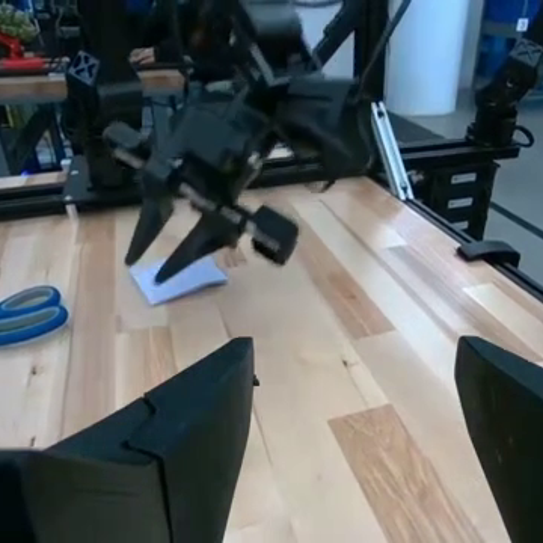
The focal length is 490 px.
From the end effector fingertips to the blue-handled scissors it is 38.8 cm.
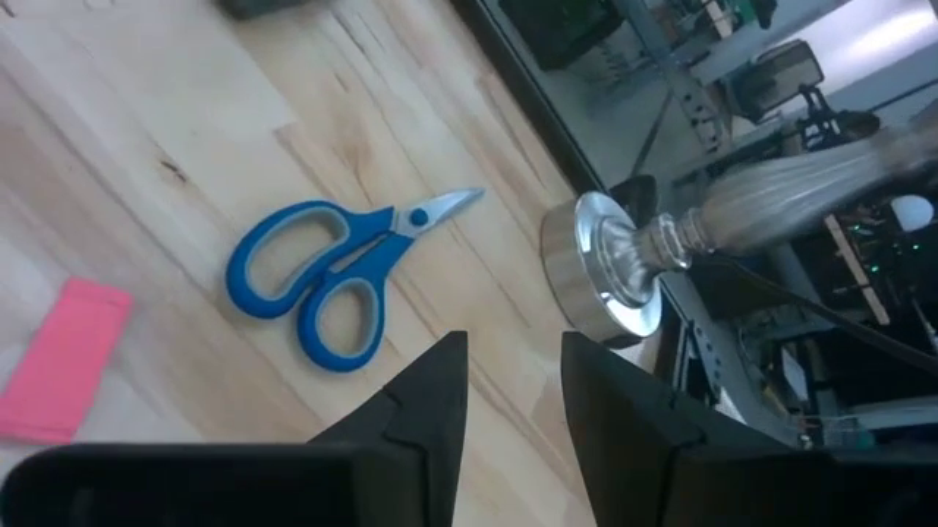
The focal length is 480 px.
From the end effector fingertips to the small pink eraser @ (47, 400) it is 13.6 cm.
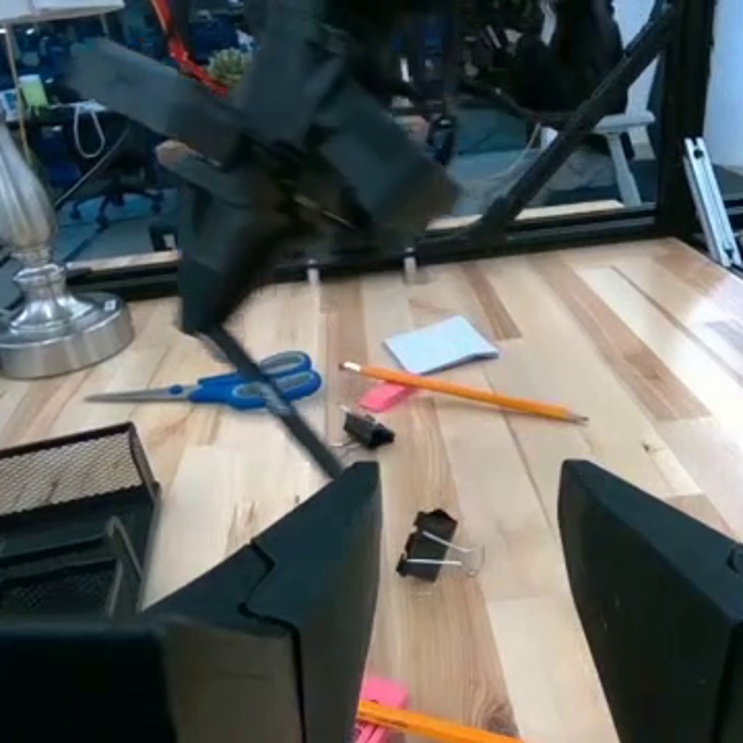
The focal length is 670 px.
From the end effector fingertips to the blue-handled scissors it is 42.8 cm.
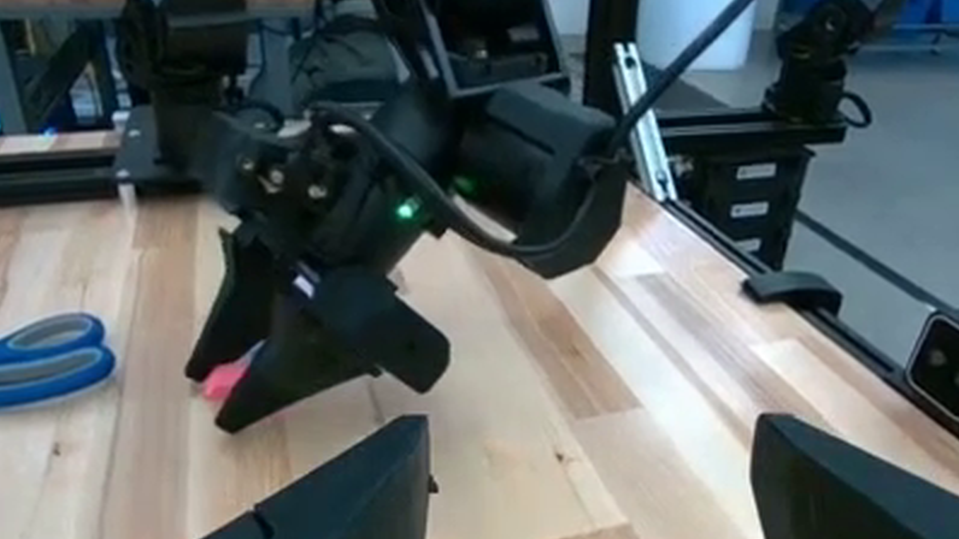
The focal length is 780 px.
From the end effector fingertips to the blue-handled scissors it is 38.8 cm.
